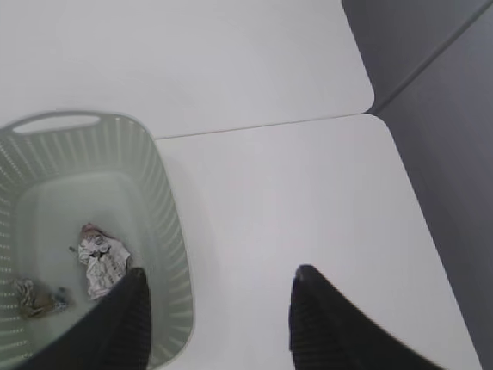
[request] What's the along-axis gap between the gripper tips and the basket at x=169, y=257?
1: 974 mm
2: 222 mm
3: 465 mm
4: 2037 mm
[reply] 2
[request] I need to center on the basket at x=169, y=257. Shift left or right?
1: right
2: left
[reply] 2
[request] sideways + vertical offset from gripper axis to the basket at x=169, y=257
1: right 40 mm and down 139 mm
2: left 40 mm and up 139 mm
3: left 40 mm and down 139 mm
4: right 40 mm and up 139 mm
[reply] 3
